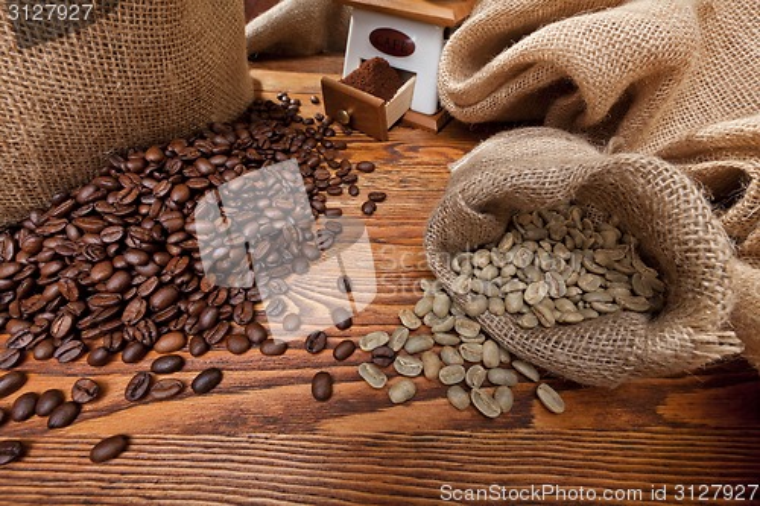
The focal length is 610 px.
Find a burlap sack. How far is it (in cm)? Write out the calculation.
Position in the image: (639, 213)
Opposite edges: (459, 161), (739, 347)
Size in pixels = sqrt((739 - 459)^2 + (347 - 161)^2) = 336 px
Real size: about 13.0 cm
Depth = focal length * real size / size in pixels = 610 * 13.0 / 336 = 23.6 cm
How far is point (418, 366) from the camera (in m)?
0.26
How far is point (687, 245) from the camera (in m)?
0.22
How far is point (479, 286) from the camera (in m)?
0.26
